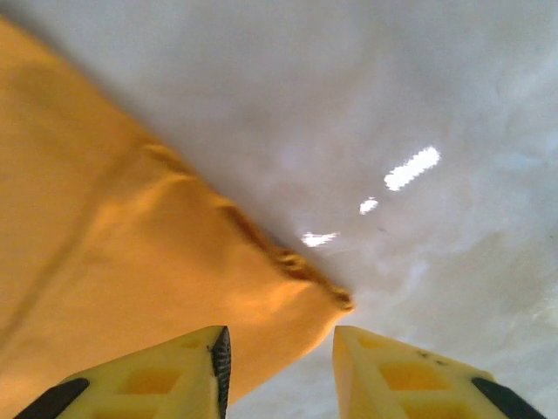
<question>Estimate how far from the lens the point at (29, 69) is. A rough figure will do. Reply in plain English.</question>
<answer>The point at (29, 69) sits 10 cm from the camera.</answer>
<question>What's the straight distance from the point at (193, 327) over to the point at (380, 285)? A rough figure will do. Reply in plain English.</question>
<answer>Straight-line distance, the point at (193, 327) to the point at (380, 285): 7 cm.</answer>
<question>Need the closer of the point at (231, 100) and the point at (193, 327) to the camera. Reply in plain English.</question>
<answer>From the camera's viewpoint, the closer of the point at (231, 100) and the point at (193, 327) is the point at (231, 100).</answer>
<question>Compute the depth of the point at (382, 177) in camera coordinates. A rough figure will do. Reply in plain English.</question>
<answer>From where the picture was taken, the point at (382, 177) is about 11 cm away.</answer>
